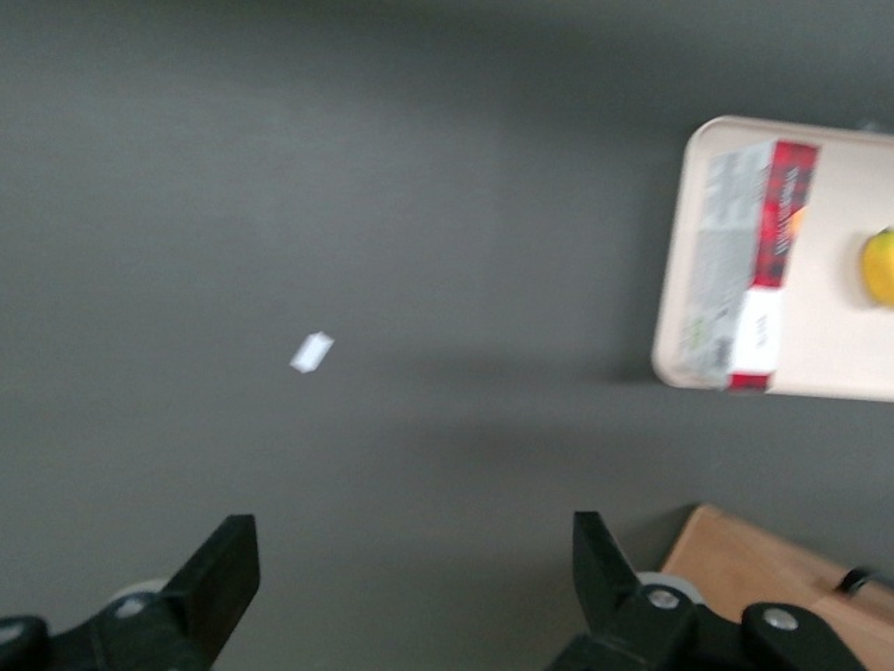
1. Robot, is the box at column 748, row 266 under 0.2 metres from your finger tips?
No.
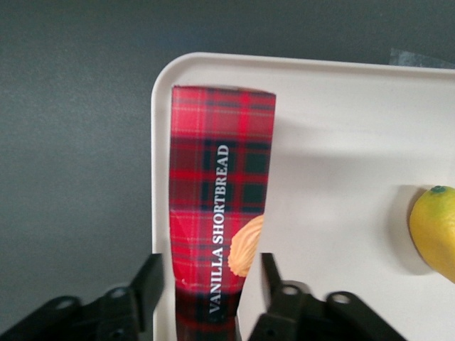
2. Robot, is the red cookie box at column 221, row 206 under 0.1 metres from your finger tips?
Yes.
